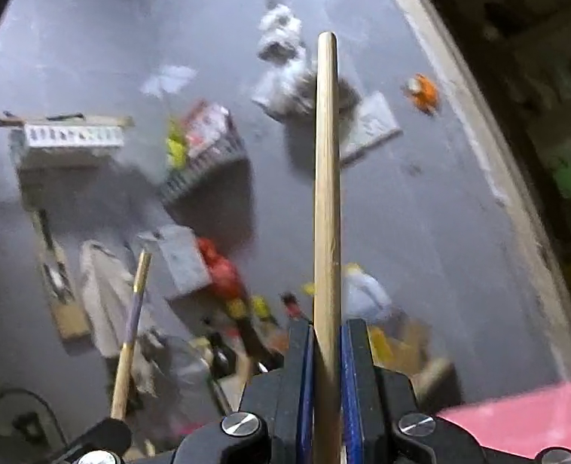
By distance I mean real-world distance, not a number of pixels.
The point at (215, 80) and the point at (104, 190) sit about 40.5 centimetres from each other.
Measured from the camera, the point at (307, 16) is 97.2 centimetres away.
The distance from the camera to the point at (99, 395) is 87.1 centimetres.
In this image, the depth of the point at (194, 75) is roughly 121.5 centimetres.
For the point at (156, 246) versus the point at (480, 254), closer to the camera is the point at (480, 254).
The actual distance between the point at (194, 75) and the point at (156, 246) is close to 49.1 centimetres.
As the crow flies, the point at (480, 254) to the point at (307, 16) is 63.8 centimetres.
The camera sees the point at (215, 80) at a depth of 117.0 centimetres.
